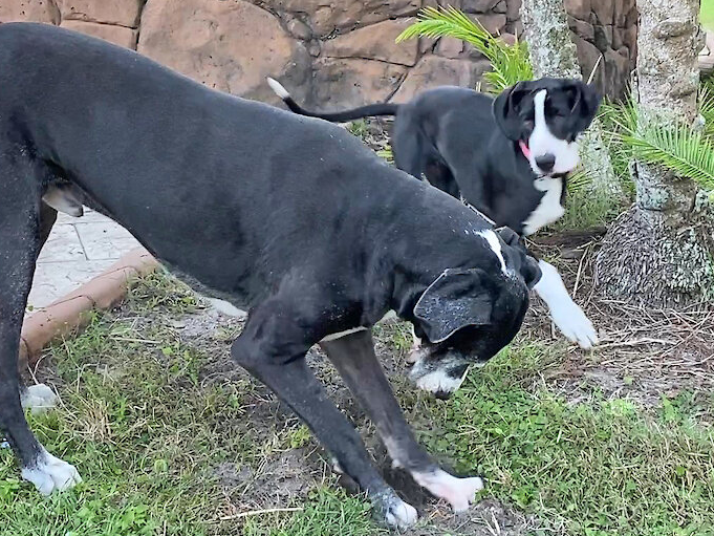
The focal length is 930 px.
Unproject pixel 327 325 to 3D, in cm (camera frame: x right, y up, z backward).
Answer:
(-8, -15, -252)

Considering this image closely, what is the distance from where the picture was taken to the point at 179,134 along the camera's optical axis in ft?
8.71

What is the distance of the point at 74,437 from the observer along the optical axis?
3031mm

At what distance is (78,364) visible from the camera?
3.48m

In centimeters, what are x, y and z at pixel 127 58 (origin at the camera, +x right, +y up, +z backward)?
(-67, 61, -276)

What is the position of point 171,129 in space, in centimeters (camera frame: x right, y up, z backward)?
(-52, 39, -266)

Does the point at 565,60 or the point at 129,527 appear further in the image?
the point at 565,60

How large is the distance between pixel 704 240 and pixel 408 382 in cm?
155

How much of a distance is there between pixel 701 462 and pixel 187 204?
177 cm

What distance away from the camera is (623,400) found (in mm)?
3260

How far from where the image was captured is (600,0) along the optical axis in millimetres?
6848

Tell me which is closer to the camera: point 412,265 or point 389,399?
point 412,265

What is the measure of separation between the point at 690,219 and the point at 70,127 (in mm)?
2599

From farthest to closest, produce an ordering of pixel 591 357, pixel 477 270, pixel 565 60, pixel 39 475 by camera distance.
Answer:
pixel 565 60
pixel 591 357
pixel 39 475
pixel 477 270

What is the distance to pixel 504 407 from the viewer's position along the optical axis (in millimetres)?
3195

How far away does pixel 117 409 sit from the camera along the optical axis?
3156mm

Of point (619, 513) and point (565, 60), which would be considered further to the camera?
point (565, 60)

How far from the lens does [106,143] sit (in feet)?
8.75

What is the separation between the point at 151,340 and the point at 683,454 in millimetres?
2011

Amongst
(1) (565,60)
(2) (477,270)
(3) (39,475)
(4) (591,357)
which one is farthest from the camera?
(1) (565,60)

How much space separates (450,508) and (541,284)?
3.98ft

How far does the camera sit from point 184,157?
2.64m

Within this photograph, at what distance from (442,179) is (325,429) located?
1.88m
